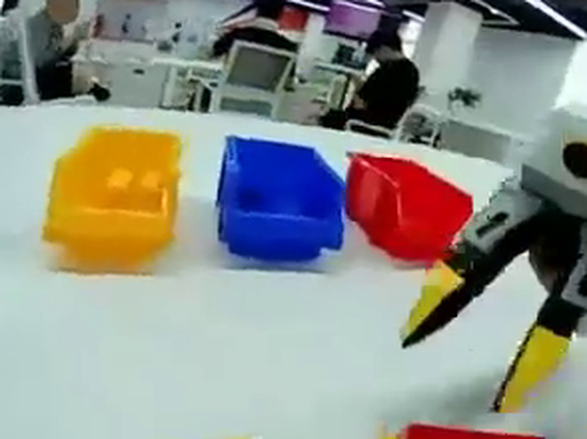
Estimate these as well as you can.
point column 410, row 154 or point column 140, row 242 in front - Point column 140, row 242.
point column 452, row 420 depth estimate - 23.0cm.
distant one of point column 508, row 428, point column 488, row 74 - Point column 488, row 74.
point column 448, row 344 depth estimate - 31.1cm.
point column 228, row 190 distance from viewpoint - 37.5cm.
